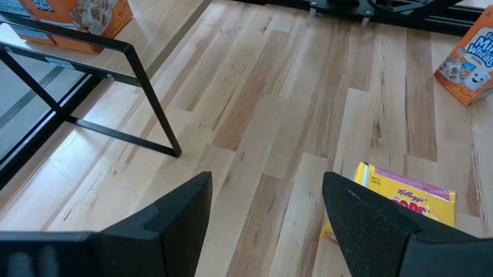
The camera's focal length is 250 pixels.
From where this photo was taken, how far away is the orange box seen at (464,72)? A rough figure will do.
Approximately 37 cm.
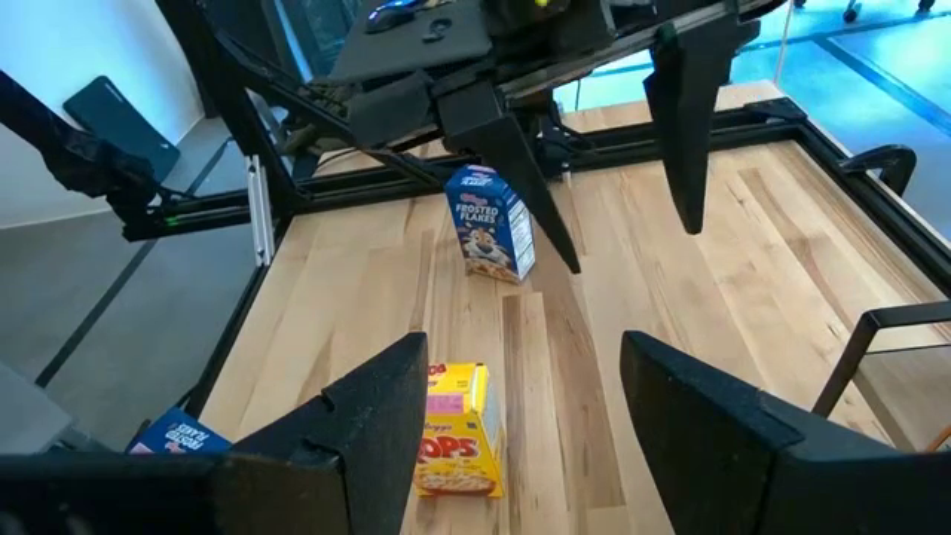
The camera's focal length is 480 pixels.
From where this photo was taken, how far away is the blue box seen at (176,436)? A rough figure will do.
Approximately 32 cm.
